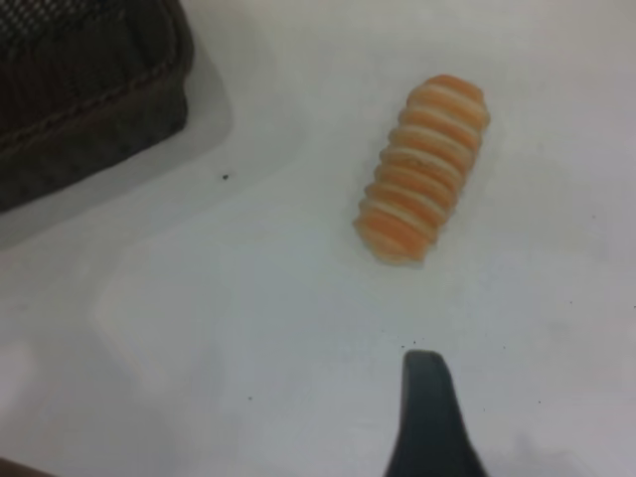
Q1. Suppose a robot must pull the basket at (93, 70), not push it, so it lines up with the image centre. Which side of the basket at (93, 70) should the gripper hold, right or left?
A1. right

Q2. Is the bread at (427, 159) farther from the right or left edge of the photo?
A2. left

